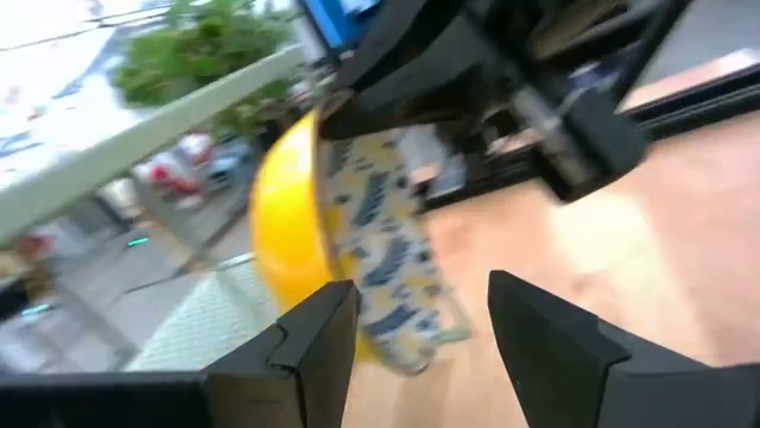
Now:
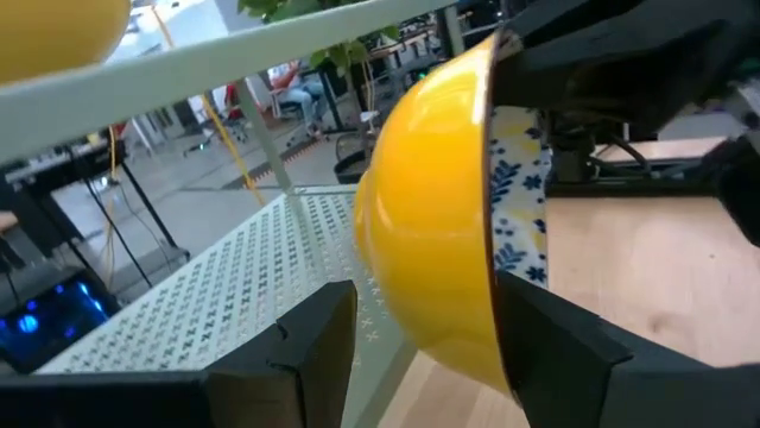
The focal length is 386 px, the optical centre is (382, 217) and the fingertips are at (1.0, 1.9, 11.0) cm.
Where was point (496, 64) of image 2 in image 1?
[323, 121]
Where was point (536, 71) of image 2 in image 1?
[367, 111]
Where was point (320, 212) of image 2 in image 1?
[252, 279]
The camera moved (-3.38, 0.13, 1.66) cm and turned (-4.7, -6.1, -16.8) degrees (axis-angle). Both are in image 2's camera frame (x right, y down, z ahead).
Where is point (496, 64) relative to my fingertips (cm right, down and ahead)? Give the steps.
Match in image 1: (323, 121)
Lens distortion: small
With the camera's turn undone = (323, 121) rotated by (4.7, 6.1, 16.8) degrees = (398, 80)
Disparity in x = 398 - 496 = -98 px
Pixels from centre = 398 - 382 = 16 px
Depth = (focal length * move right - pixels from centre * move ahead) / disparity = (386 * (-3.38) - 16 * 1.66) / (-98) = (-1304.68 - 26.56) / (-98) = -1331.24 / (-98) = 13.6 cm
Right of the camera = (x - centre x) * depth / focal length = (496 - 382) * 13.6 / 386 = 4.0 cm
Down from the camera = (y - centre y) * depth / focal length = (64 - 217) * 13.6 / 386 = -5.4 cm
From the fingertips = (right, down, depth) - fingertips = (4.0, -5.4, 13.6) - (1.0, 1.9, 11.0) = (3.0, -7.3, 2.6) cm
Would closing now pinch that exact spot? no
